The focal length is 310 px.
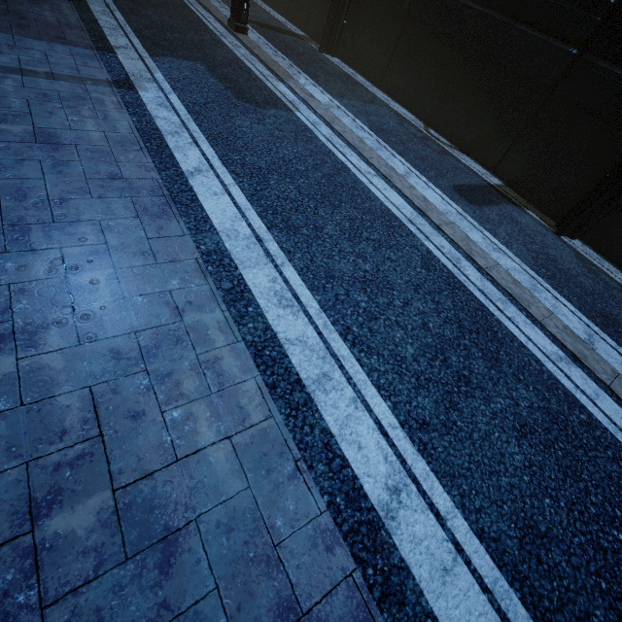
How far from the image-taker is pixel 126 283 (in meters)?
3.19

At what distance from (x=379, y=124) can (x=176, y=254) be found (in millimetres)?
8349

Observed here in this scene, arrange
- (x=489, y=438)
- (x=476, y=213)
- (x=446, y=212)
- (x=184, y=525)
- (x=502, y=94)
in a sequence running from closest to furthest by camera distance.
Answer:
(x=184, y=525), (x=489, y=438), (x=446, y=212), (x=476, y=213), (x=502, y=94)

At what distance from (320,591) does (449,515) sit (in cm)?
130

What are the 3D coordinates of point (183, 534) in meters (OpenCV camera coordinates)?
(-0.86, 1.50, 2.10)

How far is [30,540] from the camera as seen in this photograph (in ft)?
6.11

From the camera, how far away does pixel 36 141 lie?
13.5 feet

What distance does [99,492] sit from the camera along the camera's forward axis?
210 centimetres

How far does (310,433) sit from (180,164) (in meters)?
4.42

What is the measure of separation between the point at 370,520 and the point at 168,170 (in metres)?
5.05

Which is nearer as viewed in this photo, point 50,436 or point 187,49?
point 50,436

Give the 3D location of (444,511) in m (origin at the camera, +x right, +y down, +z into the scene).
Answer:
(1.17, 1.76, 2.72)

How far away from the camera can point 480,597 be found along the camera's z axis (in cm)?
240

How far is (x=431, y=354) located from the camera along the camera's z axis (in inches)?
154

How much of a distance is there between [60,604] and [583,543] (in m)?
4.19

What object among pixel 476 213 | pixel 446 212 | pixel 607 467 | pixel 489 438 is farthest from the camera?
pixel 476 213

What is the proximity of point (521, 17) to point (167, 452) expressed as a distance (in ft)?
41.1

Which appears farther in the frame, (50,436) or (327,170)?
(327,170)

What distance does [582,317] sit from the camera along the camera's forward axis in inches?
225

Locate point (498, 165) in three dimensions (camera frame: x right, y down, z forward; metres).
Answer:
(5.89, -4.57, 9.79)

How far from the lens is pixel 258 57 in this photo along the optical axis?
9914 millimetres

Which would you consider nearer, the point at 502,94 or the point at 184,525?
the point at 184,525

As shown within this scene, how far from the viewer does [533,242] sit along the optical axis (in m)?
7.24
